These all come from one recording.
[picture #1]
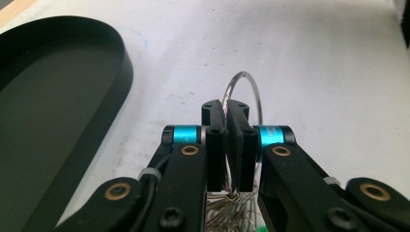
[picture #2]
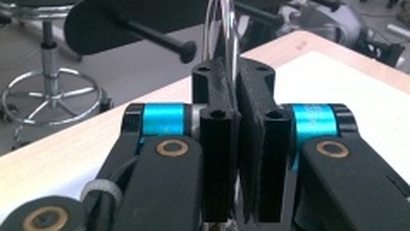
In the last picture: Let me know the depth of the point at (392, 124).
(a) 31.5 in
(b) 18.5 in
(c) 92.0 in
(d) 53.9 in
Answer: (b) 18.5 in
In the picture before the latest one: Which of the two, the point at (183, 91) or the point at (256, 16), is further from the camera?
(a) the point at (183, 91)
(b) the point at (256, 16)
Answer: (b) the point at (256, 16)
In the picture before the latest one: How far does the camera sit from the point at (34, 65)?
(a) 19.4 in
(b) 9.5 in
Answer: (b) 9.5 in
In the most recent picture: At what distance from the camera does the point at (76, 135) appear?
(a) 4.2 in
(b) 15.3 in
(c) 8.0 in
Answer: (b) 15.3 in
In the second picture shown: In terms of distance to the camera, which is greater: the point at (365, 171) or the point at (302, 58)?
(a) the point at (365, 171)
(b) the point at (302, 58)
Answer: (b) the point at (302, 58)
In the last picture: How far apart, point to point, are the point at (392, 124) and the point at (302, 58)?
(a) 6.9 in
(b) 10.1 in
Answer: (a) 6.9 in
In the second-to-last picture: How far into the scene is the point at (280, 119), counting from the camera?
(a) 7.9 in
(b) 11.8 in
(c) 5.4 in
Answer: (a) 7.9 in
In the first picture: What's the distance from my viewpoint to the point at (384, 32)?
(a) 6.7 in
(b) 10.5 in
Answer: (b) 10.5 in
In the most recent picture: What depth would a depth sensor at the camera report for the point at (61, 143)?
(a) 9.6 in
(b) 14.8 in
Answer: (b) 14.8 in
